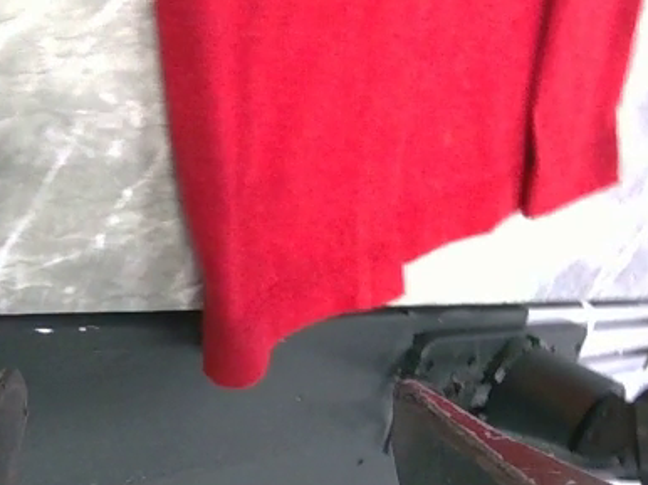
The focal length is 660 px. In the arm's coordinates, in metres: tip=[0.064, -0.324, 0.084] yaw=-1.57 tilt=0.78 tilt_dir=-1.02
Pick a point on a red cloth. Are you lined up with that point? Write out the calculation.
Red cloth: at (395, 78)
Spot straight below the gripper: (56, 280)
Offset right in the image ≈ 0.138 m
Offset up in the image ≈ 0.046 m
Image right, in the arm's axes = (cos(yaw), sin(yaw)) = (cos(-1.57), sin(-1.57)) = (0.001, -1.000)
Image up, in the arm's axes = (-sin(yaw), cos(yaw)) = (1.000, 0.001)
Move = offset right × image right + offset up × image up = 0.138 × (0.001, -1.000) + 0.046 × (1.000, 0.001) = (0.046, -0.138) m
New position = tip + move = (0.064, -0.324) + (0.046, -0.138) = (0.110, -0.462) m
Distance to move = √(0.046² + (-0.138)²) = 0.145 m
Lined up (within 0.02 m)? 0.145 ≥ 0.02, so no
